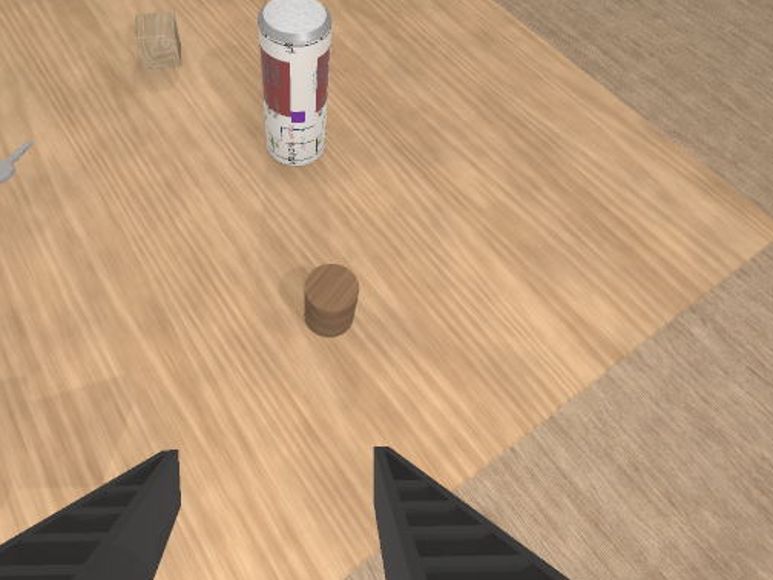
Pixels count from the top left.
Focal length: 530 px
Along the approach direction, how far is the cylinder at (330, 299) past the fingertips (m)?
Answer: About 0.243 m.
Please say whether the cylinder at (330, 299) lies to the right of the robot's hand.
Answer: Yes.
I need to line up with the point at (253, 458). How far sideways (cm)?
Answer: Left by 3.3 cm.
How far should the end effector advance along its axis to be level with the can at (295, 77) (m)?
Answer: About 0.295 m.
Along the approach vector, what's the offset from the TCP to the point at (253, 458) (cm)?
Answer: About 21.6 cm.
